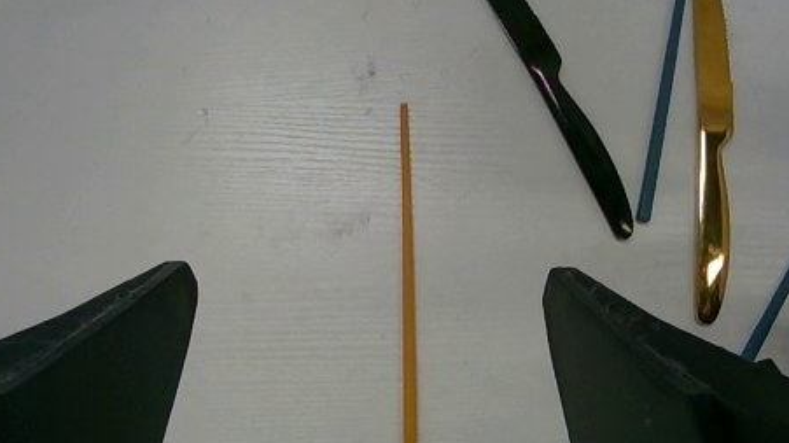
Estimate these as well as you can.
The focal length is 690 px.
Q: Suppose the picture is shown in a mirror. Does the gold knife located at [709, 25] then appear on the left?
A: yes
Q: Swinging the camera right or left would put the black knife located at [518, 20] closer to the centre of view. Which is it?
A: right
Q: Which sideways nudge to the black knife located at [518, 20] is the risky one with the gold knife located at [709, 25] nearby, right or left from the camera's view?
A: right
